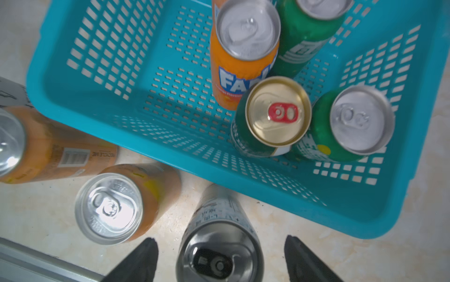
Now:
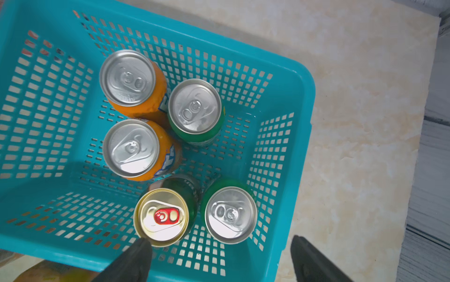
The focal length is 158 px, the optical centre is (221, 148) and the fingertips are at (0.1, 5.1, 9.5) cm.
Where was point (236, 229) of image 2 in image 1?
[367, 138]
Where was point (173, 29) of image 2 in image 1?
out of view
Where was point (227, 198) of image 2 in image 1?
[354, 101]
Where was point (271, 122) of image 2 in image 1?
[368, 54]
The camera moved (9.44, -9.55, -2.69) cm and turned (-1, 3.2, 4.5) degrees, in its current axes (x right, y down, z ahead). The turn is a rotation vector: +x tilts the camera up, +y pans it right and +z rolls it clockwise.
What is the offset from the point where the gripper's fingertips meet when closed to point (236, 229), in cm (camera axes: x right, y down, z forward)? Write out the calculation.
Match in image 1: (367, 138)
Lens distortion: small
Without the rotation = (367, 138) rotated by (1, -3.2, -4.5) degrees = (350, 125)
Shift in x = 350 − 236 = 114 px
Pixels from centre = 350 − 221 = 129 px
Depth = (focal length × move right − pixels from centre × move ahead) ÷ shift = (158 × 9.44 − 129 × (-2.69)) ÷ 114 = (1491.52 − (-347.01)) ÷ 114 = 1838.53 ÷ 114 = 16.1 cm
Right of the camera ≈ 1.5 cm
Down from the camera ≈ 7.7 cm
From the fingertips = (right, down, depth) − fingertips = (1.5, 7.7, 16.1) − (0.1, 5.1, 9.5) = (1.4, 2.6, 6.6) cm
Would closing now pinch that exact spot? no
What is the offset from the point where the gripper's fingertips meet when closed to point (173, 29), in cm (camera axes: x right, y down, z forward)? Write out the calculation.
Match in image 1: out of view, so can't triangulate
Estimated depth ≈ 18.0 cm
Right of the camera ≈ -5.5 cm
Down from the camera ≈ -12.7 cm
From the fingertips = (right, down, depth) − fingertips = (-5.5, -12.7, 18.0) − (0.1, 5.1, 9.5) = (-5.6, -17.8, 8.5) cm
Would closing now pinch that exact spot? no
